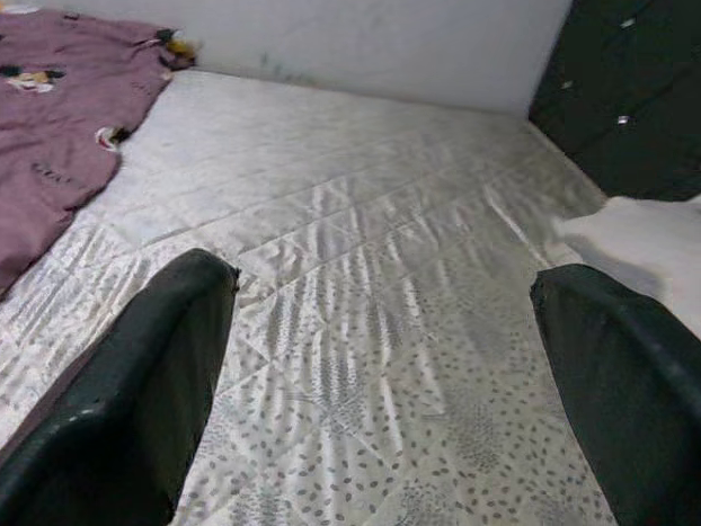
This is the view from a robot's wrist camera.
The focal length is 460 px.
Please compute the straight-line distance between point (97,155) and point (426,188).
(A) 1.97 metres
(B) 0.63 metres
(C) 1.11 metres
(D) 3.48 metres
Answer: (B)
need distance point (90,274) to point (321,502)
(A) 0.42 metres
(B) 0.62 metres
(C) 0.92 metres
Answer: (A)
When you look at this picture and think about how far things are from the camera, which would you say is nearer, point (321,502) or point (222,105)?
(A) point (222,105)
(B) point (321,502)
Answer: (B)
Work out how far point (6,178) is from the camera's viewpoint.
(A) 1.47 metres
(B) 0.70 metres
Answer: (B)
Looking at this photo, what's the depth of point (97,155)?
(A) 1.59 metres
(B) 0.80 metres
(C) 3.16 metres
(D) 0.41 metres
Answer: (B)
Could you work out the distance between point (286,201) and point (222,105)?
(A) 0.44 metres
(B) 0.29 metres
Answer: (A)
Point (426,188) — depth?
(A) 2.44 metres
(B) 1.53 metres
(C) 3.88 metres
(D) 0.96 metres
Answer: (D)
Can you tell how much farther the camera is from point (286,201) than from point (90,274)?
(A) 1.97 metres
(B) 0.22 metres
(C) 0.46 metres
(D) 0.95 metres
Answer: (B)
